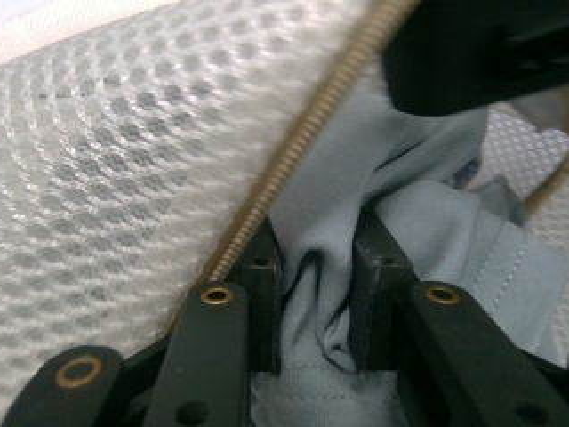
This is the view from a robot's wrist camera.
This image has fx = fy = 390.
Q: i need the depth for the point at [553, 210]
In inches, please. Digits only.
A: 6.5
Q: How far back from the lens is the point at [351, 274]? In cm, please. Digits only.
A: 8.6
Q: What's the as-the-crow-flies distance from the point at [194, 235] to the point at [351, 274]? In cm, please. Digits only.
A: 3.5
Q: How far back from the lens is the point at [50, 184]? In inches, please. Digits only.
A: 3.9
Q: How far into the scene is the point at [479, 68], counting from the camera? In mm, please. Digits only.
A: 76
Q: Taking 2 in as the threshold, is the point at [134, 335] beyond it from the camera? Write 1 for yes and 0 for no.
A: 1
